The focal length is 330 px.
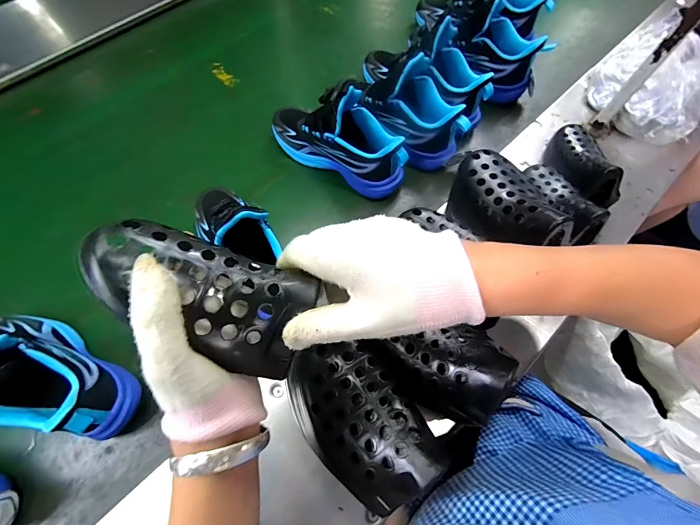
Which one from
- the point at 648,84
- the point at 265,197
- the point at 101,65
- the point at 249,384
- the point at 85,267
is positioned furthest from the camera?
the point at 101,65

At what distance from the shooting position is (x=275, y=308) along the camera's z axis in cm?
20.7

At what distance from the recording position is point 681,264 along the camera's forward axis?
21.7 centimetres

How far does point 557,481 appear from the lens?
0.239m

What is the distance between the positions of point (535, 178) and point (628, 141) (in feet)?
0.858

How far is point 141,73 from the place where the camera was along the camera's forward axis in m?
0.721

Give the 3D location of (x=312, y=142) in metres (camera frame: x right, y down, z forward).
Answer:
(-0.060, -0.194, 0.530)

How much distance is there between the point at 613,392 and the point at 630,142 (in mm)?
435

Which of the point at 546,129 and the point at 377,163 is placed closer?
the point at 377,163

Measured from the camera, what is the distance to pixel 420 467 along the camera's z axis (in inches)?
9.41

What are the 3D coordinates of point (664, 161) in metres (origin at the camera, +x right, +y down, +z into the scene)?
(0.552, -0.177, 0.577)

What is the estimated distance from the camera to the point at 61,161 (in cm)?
59.9

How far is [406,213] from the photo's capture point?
387mm

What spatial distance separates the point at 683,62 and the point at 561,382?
1.996 ft

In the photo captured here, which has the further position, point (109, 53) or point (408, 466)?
point (109, 53)

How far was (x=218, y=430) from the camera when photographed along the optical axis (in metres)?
0.192

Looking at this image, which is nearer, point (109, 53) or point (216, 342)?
point (216, 342)

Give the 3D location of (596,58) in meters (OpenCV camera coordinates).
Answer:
(0.524, -0.432, 0.697)

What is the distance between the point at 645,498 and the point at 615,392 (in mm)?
430

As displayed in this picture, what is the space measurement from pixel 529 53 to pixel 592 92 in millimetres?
177

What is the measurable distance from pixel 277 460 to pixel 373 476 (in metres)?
0.273

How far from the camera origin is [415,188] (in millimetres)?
607

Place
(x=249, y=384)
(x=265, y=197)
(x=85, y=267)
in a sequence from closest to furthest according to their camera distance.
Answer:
(x=85, y=267)
(x=249, y=384)
(x=265, y=197)
